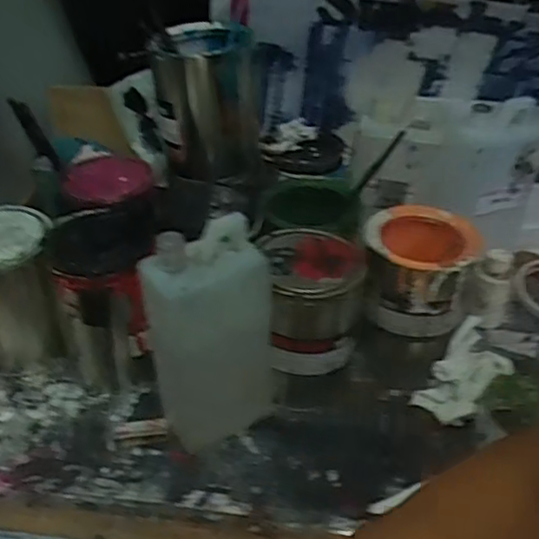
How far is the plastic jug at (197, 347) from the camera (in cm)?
55.8
